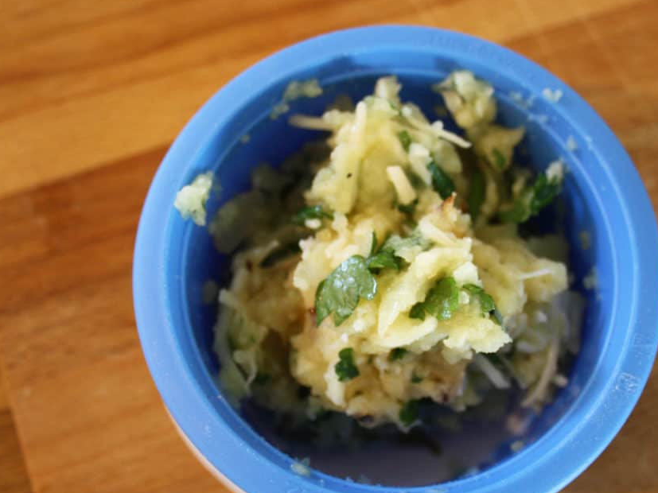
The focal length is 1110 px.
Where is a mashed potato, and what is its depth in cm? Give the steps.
Location: (391, 263)
Edges: (216, 331), (558, 192)
Size in the image = sqrt((558 - 216)**2 + (331 - 192)**2) = 369 px
Actual size ~ 6.6 cm
Depth = focal length * actual size / size in the image = 1110 * 6.6 / 369 = 19.9 cm
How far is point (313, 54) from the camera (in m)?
0.196
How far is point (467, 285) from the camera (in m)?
0.182
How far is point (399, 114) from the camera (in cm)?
19.9
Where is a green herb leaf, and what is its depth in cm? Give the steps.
Location: (344, 289)
Edges: (317, 320), (367, 264)
Size in the image = sqrt((367 - 317)**2 + (320 - 264)**2) = 75 px
Actual size ~ 1.2 cm
Depth = focal length * actual size / size in the image = 1110 * 1.2 / 75 = 17.8 cm
